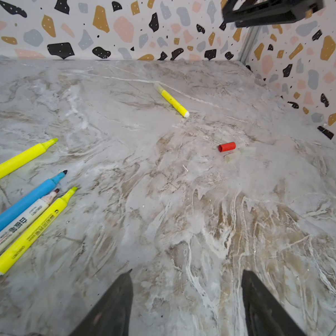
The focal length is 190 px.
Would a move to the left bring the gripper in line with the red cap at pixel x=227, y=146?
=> No
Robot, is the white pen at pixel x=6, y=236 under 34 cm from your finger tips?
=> Yes
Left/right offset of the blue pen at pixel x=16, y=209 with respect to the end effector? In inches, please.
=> left 8.5
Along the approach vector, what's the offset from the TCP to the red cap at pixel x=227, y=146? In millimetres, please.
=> 335
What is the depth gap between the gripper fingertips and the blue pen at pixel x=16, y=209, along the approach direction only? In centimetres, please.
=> 13.8
